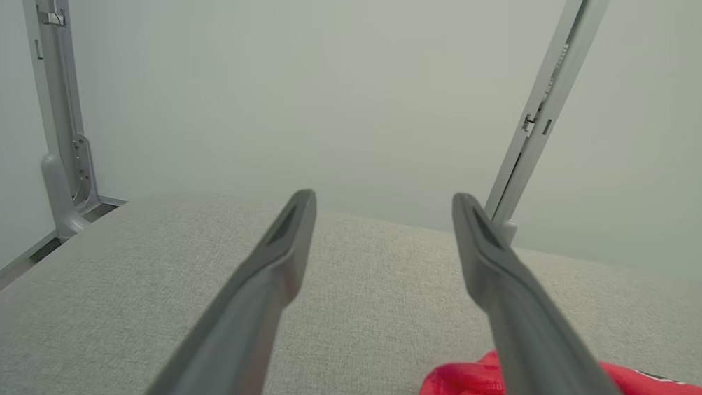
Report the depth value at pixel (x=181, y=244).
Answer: 37.3 cm
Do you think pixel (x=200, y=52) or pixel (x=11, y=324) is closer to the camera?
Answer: pixel (x=11, y=324)
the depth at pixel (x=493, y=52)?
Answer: 66.2 cm
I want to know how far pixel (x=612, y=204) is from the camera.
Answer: 78.7 cm
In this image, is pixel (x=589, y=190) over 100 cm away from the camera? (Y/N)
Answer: N
